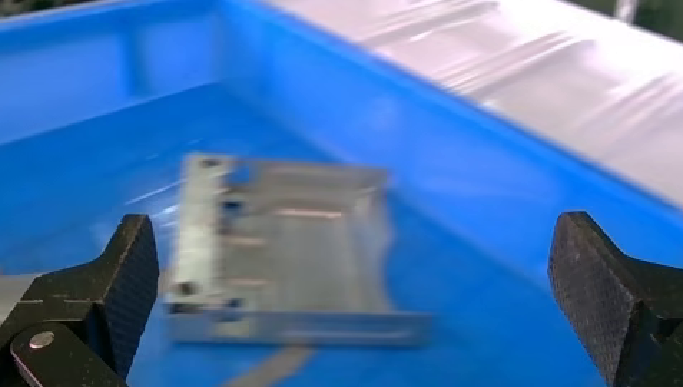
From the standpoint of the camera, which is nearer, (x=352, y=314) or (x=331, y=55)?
(x=352, y=314)

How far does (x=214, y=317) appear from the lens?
26.5 centimetres

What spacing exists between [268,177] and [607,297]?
232mm

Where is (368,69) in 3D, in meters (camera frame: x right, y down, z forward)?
(0.015, -0.073, 0.367)

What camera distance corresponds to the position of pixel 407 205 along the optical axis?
1.196 feet

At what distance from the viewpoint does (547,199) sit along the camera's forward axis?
30.6 cm

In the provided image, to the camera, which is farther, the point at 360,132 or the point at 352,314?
the point at 360,132

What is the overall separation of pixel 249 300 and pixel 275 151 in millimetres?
152

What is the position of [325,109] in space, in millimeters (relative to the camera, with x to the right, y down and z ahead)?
(-11, -54, 402)

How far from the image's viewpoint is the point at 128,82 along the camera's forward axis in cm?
41.9

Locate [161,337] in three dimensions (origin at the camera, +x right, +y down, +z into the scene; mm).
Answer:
(-79, 63, 268)

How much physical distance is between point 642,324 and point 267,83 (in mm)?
348

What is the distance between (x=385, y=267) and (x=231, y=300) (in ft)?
0.28

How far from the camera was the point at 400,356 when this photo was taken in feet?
0.88

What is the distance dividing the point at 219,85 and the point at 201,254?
0.712 feet

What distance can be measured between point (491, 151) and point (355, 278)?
97mm

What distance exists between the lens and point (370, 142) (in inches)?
15.00

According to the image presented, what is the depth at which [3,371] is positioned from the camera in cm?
10.1

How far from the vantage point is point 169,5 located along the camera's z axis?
0.42m

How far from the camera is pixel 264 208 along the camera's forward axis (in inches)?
12.86
